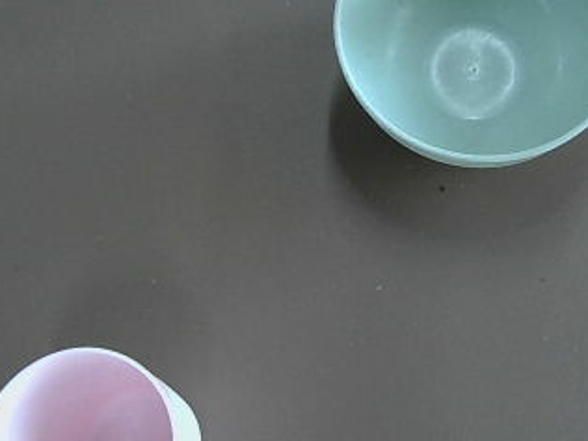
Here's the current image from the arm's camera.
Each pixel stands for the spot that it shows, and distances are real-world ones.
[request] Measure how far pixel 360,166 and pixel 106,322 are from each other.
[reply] Approx. 14.5 cm.
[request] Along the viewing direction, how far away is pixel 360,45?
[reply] Approx. 40.3 cm.
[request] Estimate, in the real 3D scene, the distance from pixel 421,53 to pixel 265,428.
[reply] Approx. 19.8 cm.
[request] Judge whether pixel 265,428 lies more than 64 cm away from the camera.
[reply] No.
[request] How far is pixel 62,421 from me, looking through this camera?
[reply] Approx. 38.6 cm.
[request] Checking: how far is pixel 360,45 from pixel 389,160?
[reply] Approx. 6.0 cm.
